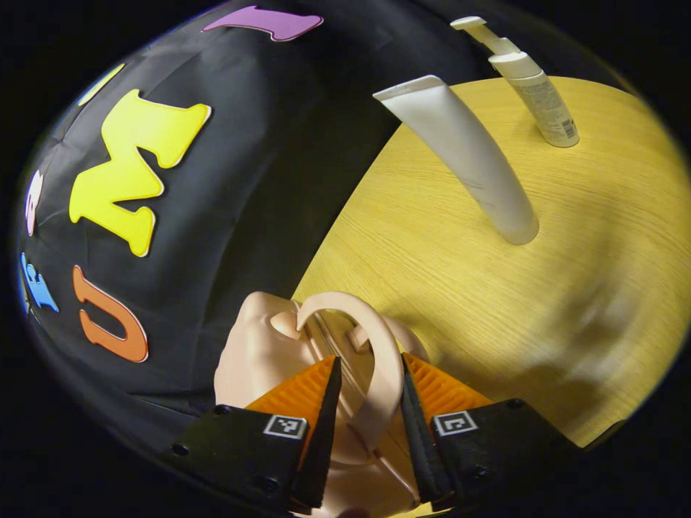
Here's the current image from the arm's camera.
closest to cam between the table @ [558, 302] and point [416, 191]?
Answer: The table @ [558, 302] sits closer.
What's the spatial distance between point [398, 285] and point [536, 175]?
Answer: That's roughly 19.2 cm.
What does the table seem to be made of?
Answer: It seems to be made of light-coloured wood or a wood-look material.
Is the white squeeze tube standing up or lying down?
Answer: Standing upright
Next: point [242, 113] or point [459, 255], which is closer to the camera?
Answer: It looks like point [459, 255] is nearer.
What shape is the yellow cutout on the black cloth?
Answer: The letter M
